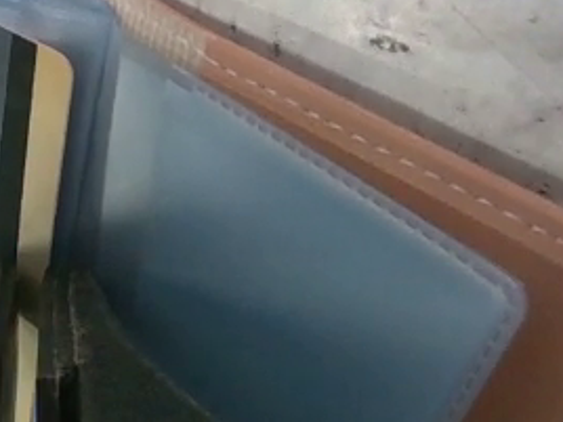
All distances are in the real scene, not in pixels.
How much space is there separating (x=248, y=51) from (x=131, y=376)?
1.82 inches

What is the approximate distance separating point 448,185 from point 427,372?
0.079ft

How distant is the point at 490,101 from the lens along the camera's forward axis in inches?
4.24

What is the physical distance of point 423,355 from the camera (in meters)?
0.118

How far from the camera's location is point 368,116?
11.3 centimetres

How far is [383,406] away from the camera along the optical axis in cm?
12.3

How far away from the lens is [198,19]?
4.83 inches

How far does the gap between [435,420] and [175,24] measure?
61 mm

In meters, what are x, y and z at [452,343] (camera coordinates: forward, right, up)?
(0.116, 0.019, -0.016)

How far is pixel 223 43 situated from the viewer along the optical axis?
0.119 metres

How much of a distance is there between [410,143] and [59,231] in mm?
56

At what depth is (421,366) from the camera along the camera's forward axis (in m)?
0.119

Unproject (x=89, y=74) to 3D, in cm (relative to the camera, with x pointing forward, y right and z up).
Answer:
(12.8, -2.8, 2.0)

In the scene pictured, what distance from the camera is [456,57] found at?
10.8 centimetres

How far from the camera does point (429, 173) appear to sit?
0.366ft

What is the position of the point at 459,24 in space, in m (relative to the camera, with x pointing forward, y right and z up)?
(0.106, 0.019, 0.021)

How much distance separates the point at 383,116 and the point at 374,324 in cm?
2.6
